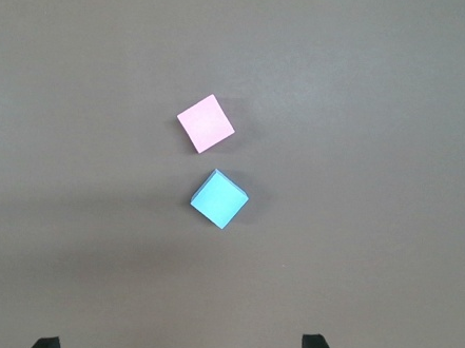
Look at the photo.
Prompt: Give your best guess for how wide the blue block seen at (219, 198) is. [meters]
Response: 0.061 meters

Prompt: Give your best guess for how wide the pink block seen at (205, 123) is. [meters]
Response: 0.057 meters

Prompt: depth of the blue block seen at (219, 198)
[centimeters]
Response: 58.9 centimeters

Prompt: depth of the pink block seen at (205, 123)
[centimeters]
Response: 57.2 centimeters

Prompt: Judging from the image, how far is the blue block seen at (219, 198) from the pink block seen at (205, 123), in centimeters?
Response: 10.8 centimeters

